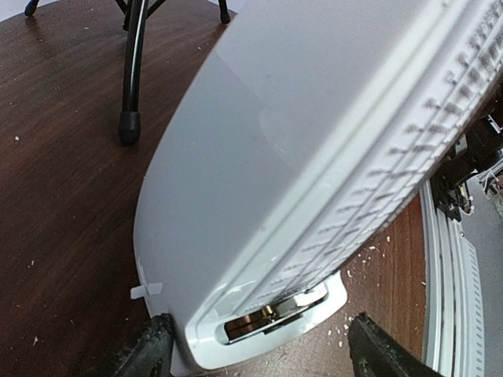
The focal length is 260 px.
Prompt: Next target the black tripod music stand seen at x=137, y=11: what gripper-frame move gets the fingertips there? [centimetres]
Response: left 9.6, up 15.0, forward 13.3

